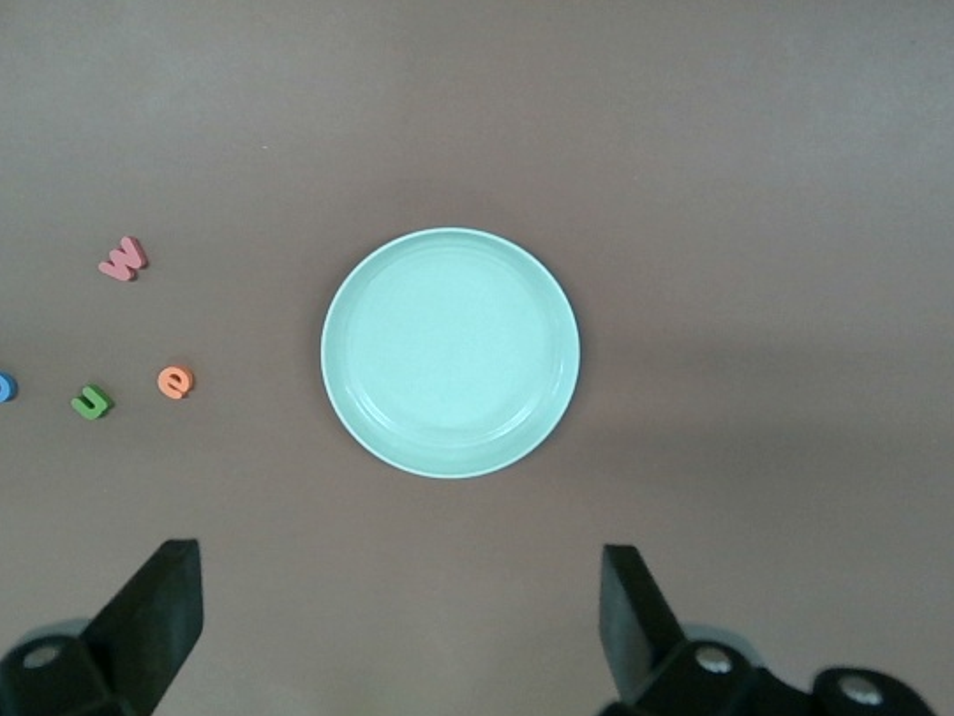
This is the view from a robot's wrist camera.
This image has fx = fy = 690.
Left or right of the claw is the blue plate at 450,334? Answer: right
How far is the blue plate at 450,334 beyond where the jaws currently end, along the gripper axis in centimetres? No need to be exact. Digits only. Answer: 38
